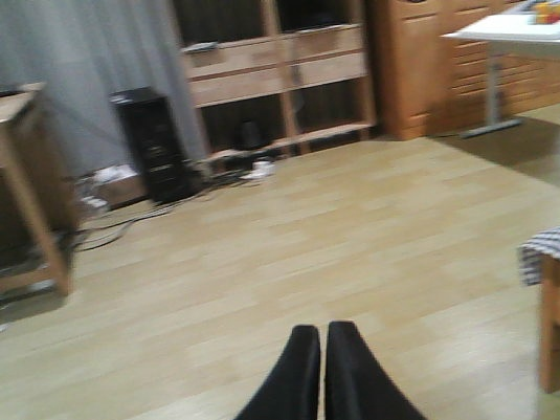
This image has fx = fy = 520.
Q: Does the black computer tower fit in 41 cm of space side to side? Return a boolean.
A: True
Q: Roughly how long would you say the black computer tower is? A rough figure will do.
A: ~68 cm
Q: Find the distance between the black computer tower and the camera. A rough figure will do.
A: ~278 cm
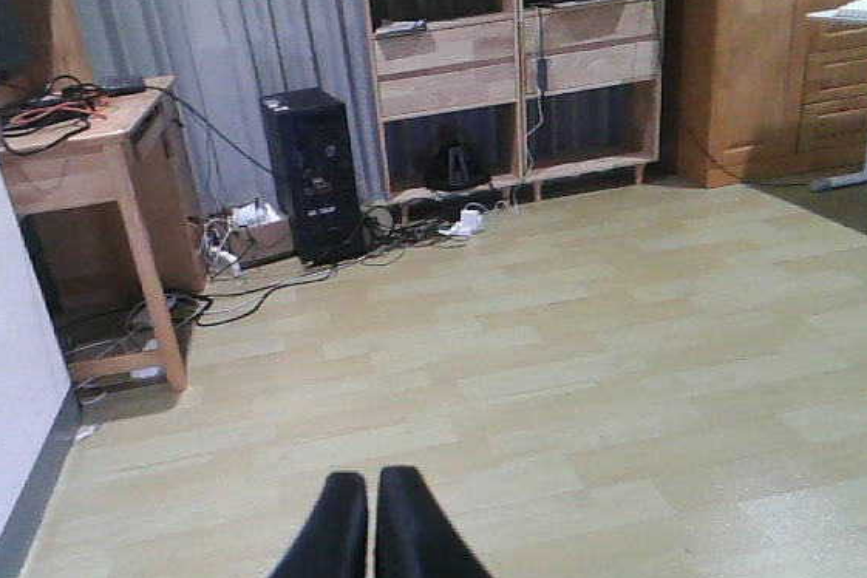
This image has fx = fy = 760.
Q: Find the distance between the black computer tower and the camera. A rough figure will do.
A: ~270 cm
